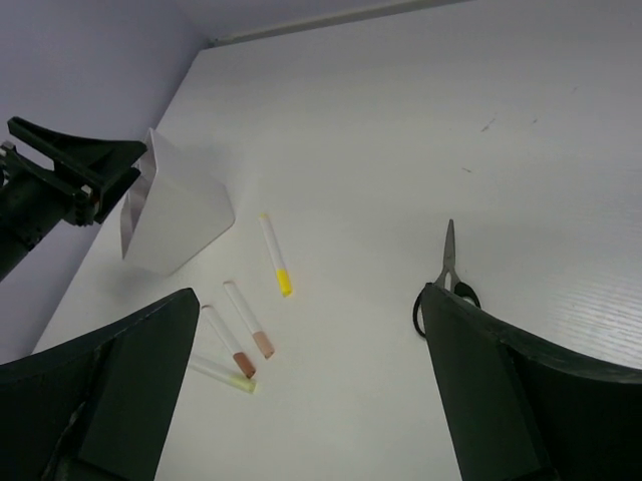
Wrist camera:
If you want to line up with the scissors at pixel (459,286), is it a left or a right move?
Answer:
right
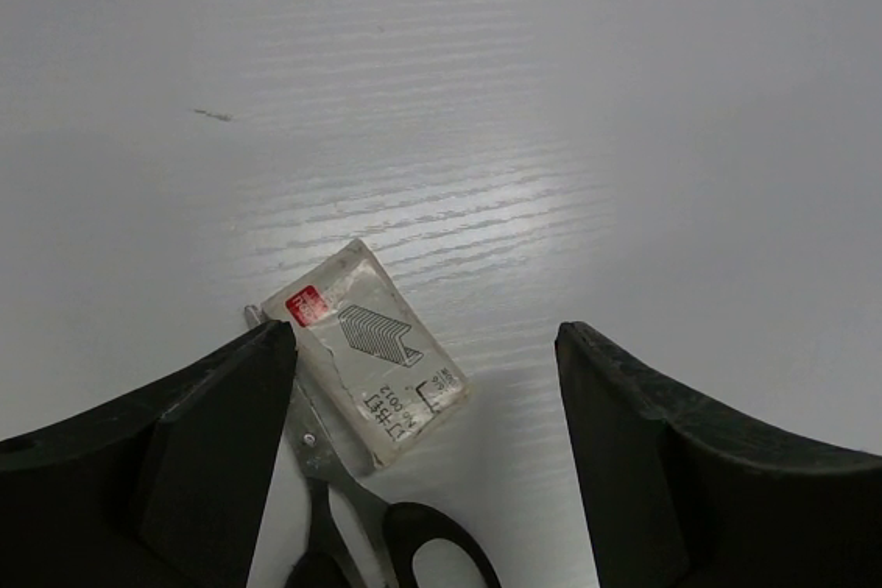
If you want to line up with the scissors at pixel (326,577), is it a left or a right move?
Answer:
left
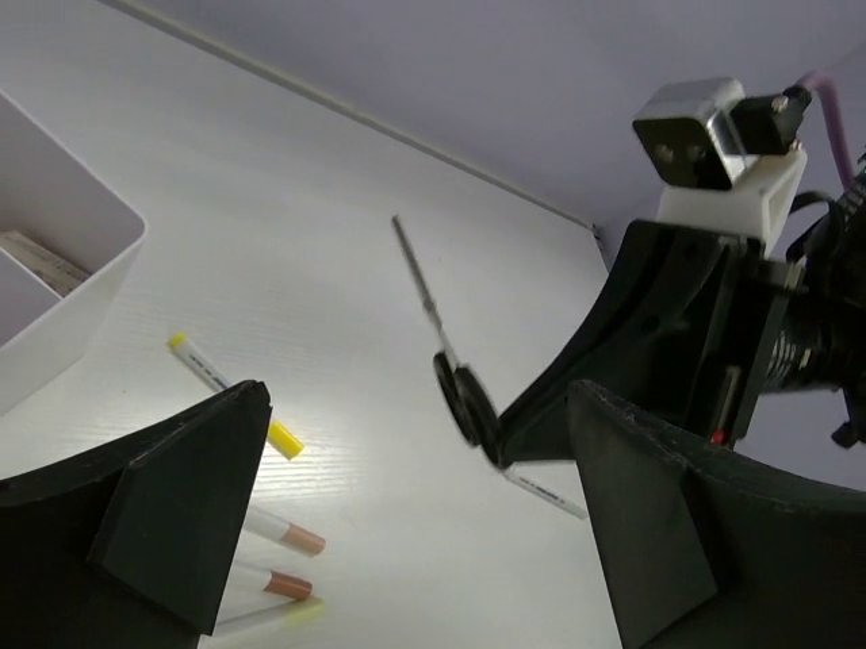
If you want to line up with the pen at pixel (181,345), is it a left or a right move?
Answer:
left
